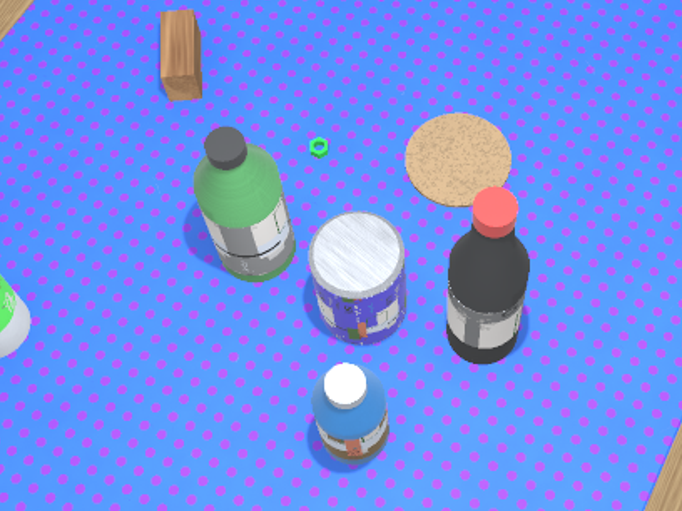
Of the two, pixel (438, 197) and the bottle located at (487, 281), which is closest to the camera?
bottle located at (487, 281)
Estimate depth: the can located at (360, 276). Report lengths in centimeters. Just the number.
87.6
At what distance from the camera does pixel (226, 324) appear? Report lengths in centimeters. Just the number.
98.6
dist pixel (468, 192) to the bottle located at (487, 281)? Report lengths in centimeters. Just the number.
21.6
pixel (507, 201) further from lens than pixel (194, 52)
Nope.
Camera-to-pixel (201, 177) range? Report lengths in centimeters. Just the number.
88.5
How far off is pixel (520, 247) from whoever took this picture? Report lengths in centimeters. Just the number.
82.0
